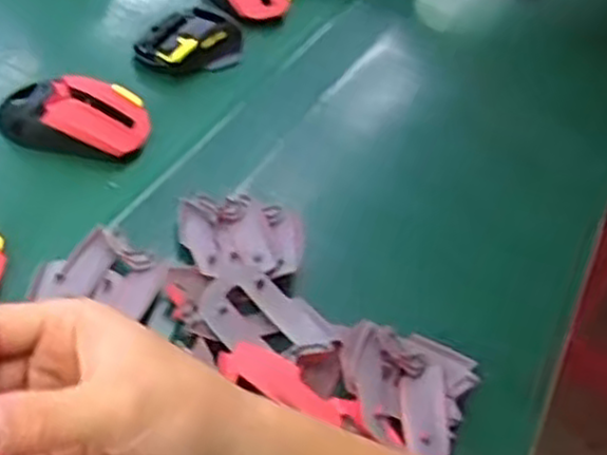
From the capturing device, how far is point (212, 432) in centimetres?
29.4

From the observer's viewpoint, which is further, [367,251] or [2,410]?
[367,251]

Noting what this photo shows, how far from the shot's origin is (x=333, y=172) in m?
0.609

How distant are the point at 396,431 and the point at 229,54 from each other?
392mm

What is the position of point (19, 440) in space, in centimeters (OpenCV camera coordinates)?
(-9.5, 7.2, 25.3)

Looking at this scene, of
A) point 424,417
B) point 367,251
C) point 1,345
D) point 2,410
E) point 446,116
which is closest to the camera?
point 2,410

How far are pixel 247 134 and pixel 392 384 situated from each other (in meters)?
0.237

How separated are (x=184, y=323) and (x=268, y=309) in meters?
0.056

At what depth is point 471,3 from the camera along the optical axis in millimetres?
912

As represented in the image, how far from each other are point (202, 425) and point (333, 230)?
30.6 centimetres

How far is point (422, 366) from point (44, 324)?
10.40 inches

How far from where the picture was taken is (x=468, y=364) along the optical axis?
19.54 inches

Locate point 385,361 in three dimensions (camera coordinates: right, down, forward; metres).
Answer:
(0.049, 0.081, 0.484)

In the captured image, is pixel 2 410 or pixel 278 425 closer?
pixel 2 410

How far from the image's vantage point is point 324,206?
1.933ft

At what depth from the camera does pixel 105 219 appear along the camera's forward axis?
1.789 ft

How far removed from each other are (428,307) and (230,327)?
187mm

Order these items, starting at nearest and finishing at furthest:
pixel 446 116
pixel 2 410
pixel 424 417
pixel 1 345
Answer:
pixel 2 410 → pixel 1 345 → pixel 424 417 → pixel 446 116

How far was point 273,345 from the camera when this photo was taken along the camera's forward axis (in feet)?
1.572

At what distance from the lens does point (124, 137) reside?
1.886ft

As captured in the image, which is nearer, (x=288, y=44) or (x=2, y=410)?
(x=2, y=410)

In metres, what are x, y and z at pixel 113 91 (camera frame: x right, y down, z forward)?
(-0.147, -0.106, 0.584)

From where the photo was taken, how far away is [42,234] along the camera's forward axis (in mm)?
530
